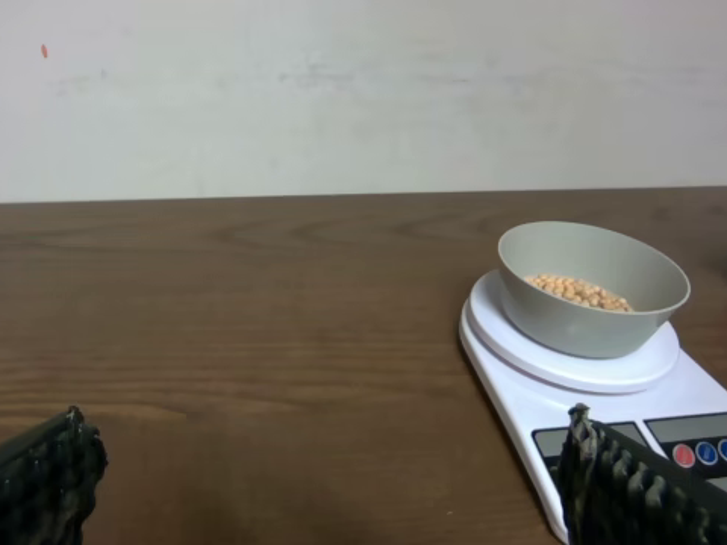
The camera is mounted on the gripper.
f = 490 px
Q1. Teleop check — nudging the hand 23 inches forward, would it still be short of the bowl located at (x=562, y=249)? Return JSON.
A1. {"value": false}

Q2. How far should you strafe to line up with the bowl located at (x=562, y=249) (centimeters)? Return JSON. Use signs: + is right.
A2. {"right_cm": 17.6}

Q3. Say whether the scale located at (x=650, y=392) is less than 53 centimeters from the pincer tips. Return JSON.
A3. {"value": true}

